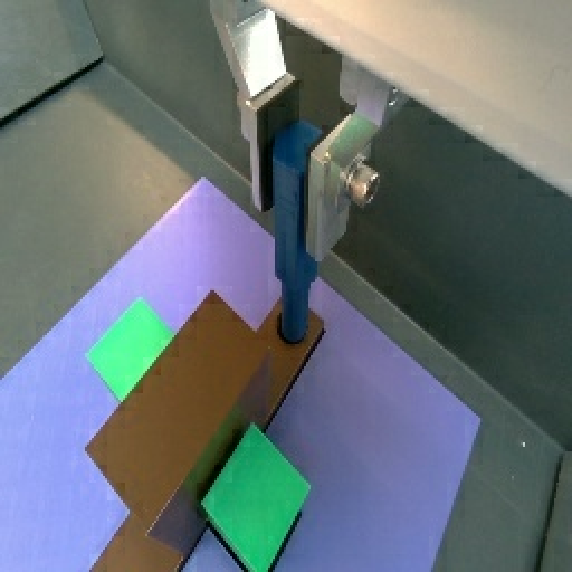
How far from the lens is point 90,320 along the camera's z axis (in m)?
0.215

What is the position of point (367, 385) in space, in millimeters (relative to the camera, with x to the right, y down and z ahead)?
(53, 46, 212)

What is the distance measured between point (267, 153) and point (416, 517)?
0.159m

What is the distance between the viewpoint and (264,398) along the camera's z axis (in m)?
0.154

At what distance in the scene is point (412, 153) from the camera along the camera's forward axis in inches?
9.77

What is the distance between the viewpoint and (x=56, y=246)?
30.0cm

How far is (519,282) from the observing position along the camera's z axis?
0.780 ft

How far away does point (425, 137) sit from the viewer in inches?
9.42

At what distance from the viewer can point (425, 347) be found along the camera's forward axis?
0.287 metres

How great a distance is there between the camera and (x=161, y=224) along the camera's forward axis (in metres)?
0.251

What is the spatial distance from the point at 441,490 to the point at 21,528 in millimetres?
215

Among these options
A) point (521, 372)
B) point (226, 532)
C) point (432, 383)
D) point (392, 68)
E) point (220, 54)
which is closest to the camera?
point (392, 68)

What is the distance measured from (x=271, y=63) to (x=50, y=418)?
0.591 feet

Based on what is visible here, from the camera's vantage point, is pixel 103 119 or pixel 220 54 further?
pixel 103 119

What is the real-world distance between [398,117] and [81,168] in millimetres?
294

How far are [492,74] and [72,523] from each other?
0.695ft

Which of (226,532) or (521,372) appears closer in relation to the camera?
(226,532)

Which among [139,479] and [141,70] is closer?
[139,479]

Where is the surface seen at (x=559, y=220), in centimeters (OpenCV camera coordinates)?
(17.1, -3.0, 21.1)

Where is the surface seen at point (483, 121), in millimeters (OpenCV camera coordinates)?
(38, -23, 64)

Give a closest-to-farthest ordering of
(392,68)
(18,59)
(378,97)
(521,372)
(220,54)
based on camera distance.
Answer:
1. (392,68)
2. (378,97)
3. (521,372)
4. (220,54)
5. (18,59)

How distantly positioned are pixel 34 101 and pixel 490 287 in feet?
1.509

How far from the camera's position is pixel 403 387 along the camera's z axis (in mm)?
213
